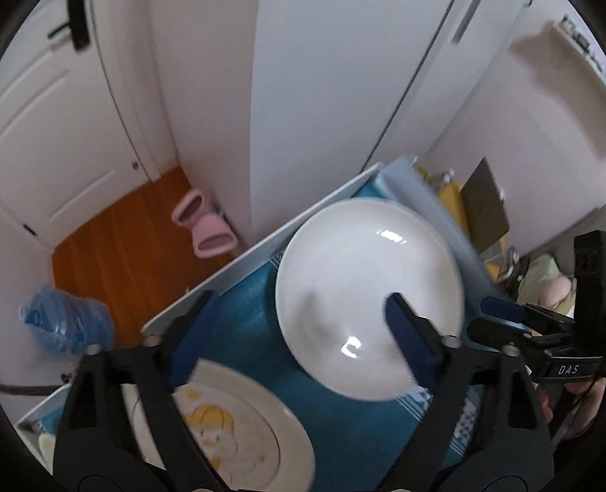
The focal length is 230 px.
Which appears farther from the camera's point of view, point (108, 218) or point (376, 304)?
point (108, 218)

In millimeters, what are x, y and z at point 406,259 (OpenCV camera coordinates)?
(103, 22, 211)

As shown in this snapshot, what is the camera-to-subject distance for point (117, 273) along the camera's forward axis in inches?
32.05

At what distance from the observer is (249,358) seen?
0.578ft

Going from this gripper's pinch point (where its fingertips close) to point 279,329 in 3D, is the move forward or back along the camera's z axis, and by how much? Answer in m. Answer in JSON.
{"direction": "forward", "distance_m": 0.063}

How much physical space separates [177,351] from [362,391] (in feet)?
0.50

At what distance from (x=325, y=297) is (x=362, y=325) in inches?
1.80

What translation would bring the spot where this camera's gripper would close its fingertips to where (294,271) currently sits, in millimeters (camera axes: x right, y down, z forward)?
(-5, -7, 56)

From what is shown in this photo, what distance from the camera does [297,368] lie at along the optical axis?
0.594 ft

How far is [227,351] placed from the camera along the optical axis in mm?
175

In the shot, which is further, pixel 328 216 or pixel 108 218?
pixel 108 218

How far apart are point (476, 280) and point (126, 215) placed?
132.4 cm

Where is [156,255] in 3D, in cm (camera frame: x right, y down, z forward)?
(-64.8, 8.3, 89.9)

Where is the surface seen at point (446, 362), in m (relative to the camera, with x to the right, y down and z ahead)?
(0.052, 0.046, 0.063)

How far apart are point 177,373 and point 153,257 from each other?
3.392 feet

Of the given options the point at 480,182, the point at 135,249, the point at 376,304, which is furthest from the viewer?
the point at 135,249

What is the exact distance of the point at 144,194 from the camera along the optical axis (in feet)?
3.32

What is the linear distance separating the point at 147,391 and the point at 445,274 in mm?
244

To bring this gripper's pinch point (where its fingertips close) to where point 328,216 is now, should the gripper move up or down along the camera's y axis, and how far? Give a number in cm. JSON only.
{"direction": "up", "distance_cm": 5.3}

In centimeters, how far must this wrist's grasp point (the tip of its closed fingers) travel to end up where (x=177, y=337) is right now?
7.4

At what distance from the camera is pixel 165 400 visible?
47 millimetres

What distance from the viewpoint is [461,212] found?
2.550 feet

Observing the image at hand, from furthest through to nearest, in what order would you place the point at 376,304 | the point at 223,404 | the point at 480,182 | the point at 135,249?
1. the point at 135,249
2. the point at 480,182
3. the point at 376,304
4. the point at 223,404

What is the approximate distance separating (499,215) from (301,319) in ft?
2.37

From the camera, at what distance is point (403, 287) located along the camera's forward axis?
211 millimetres

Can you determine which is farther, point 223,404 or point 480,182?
point 480,182

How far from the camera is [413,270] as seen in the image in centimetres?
20.9
